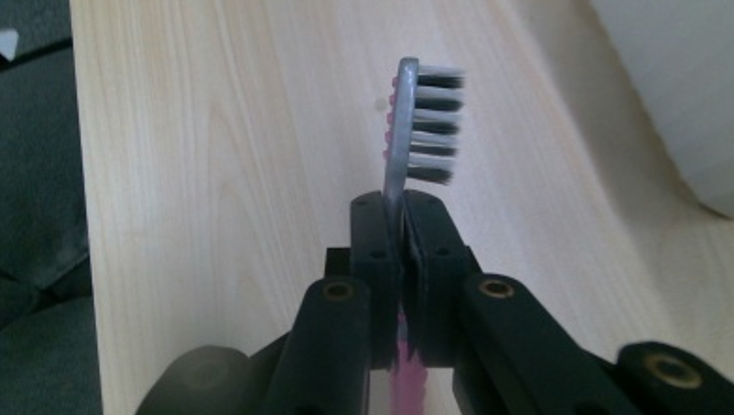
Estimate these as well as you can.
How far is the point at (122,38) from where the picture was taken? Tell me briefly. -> 21.4 cm or so.
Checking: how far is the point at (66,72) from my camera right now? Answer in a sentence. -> The depth is 32.0 cm.
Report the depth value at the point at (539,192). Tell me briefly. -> 17.7 cm, roughly.
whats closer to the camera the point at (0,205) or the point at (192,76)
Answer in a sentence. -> The point at (192,76) is nearer the lens.
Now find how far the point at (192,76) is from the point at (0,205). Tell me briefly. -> Straight line: 20.4 cm.
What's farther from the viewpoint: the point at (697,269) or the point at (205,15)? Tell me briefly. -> The point at (205,15), by depth.
